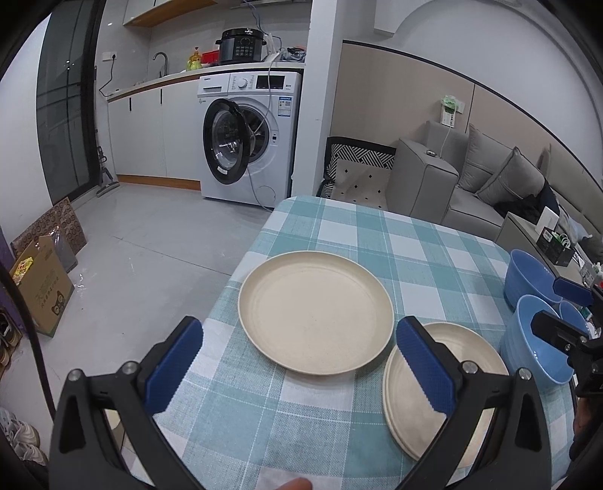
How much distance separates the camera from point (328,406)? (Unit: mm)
198 mm
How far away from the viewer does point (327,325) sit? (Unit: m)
0.281 m
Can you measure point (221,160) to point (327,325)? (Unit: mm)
1217 mm
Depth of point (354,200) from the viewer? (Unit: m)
1.681 m
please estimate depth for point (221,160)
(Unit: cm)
121.2 cm
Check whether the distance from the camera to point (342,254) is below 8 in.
no
